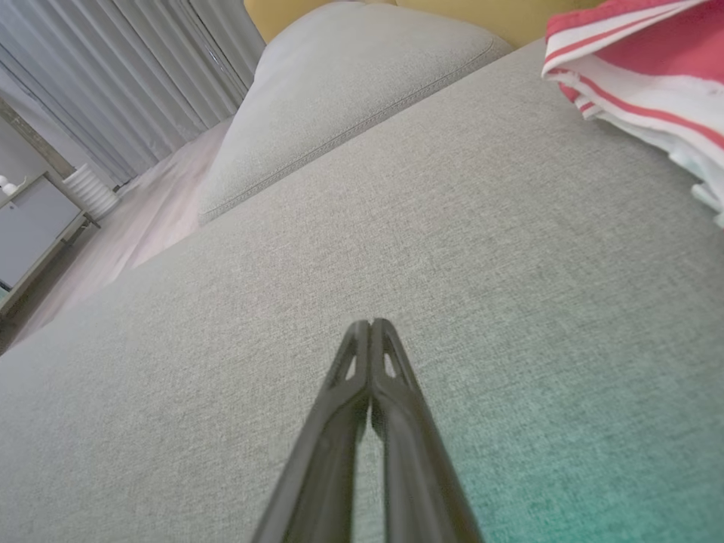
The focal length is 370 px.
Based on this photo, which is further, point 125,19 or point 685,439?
point 125,19

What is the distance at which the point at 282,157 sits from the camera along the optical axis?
57.0 cm

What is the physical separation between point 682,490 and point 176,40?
387.4cm

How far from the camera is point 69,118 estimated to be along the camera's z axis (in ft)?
10.79

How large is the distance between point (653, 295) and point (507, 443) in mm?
71

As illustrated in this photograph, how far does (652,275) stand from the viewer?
12.8 centimetres

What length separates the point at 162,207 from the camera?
2260 mm

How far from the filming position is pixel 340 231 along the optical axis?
23.4cm

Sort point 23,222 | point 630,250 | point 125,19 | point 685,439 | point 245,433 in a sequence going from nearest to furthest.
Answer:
1. point 685,439
2. point 630,250
3. point 245,433
4. point 23,222
5. point 125,19

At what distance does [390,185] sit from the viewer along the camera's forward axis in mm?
247

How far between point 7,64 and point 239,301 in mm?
4261

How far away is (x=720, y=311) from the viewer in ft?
0.36

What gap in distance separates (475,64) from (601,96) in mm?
391

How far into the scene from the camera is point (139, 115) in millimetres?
3351

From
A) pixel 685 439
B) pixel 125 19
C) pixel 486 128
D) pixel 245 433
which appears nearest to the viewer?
pixel 685 439

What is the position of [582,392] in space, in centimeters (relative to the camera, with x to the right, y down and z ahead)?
(6.9, 3.8, 11.3)

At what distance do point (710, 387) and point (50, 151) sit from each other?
374.2 cm

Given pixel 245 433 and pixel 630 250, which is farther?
pixel 245 433

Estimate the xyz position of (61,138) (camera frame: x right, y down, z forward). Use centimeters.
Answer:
(-255.8, -113.4, 321.0)

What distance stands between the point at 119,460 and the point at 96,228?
326.6 centimetres

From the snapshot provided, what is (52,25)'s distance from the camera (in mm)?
2903

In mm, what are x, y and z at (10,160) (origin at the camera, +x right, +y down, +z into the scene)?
(-2576, -818, 2721)

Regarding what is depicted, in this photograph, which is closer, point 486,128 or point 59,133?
point 486,128
